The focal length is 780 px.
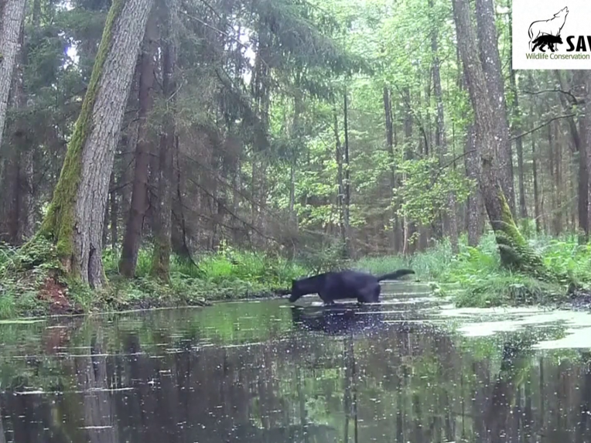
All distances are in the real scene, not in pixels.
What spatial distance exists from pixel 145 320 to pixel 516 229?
15.9 ft

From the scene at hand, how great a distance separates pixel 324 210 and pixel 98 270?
2824 centimetres

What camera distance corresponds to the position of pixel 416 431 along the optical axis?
106 inches

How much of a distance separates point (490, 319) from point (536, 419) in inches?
173

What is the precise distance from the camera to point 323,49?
1508cm

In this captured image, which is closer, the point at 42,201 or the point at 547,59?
the point at 547,59

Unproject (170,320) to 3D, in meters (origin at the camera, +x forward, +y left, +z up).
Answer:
(9.00, 1.45, -1.15)

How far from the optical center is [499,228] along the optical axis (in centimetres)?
1032

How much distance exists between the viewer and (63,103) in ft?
48.8

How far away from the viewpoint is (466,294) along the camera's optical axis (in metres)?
9.17

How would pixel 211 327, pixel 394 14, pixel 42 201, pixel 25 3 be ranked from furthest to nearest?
pixel 394 14 > pixel 42 201 > pixel 25 3 > pixel 211 327

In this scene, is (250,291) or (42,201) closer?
(250,291)

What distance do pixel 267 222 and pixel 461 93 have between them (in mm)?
8852

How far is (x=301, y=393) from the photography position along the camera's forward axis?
141 inches

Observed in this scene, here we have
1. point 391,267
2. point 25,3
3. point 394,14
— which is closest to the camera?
point 25,3

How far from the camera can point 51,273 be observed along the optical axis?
34.0ft

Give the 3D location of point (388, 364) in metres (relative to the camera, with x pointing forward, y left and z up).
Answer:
(4.39, -0.52, -0.80)

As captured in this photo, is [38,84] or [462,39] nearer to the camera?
[462,39]

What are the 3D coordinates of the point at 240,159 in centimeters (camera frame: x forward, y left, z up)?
(1593, 112, 127)

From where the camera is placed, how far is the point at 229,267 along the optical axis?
17.1 metres

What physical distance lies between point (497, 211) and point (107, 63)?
19.6 feet

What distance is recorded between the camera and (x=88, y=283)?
1115 centimetres

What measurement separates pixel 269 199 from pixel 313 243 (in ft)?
57.5
